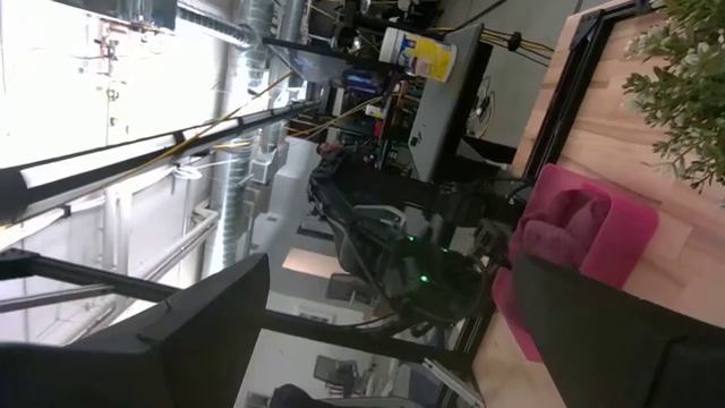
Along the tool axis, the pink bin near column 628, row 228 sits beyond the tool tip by 299 millimeters.
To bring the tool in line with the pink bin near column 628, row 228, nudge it right.
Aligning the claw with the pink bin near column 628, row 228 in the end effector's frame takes 306 millimeters to the right and 120 millimeters down.
